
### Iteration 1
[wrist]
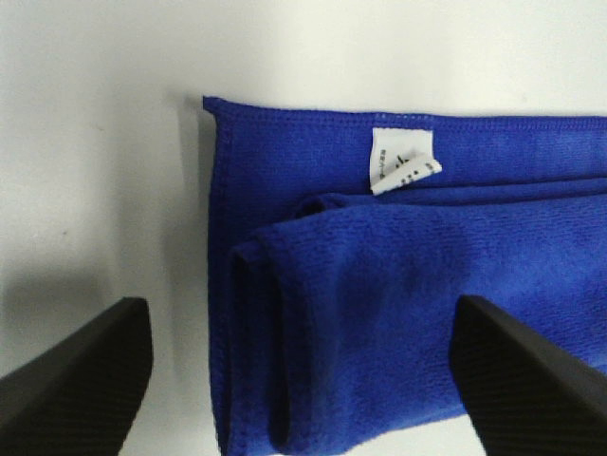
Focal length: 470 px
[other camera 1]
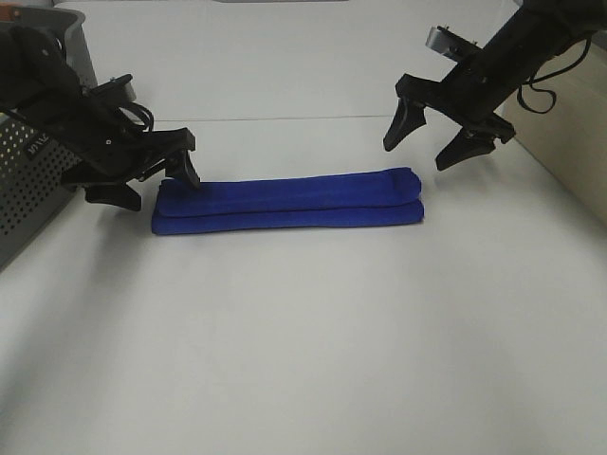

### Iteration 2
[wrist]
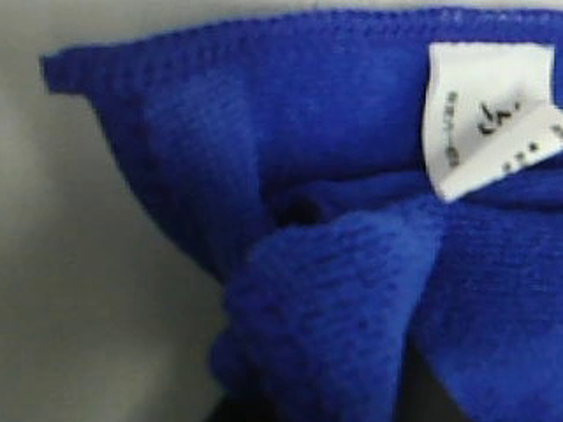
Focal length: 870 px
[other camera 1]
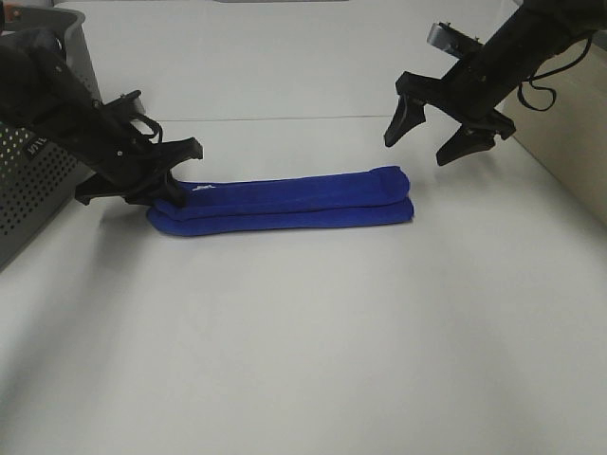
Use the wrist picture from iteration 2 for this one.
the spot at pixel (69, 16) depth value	0.12 metres
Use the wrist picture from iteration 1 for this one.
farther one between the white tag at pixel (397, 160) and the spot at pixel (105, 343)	the white tag at pixel (397, 160)
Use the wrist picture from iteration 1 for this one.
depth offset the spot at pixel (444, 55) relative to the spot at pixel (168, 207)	0.03 metres
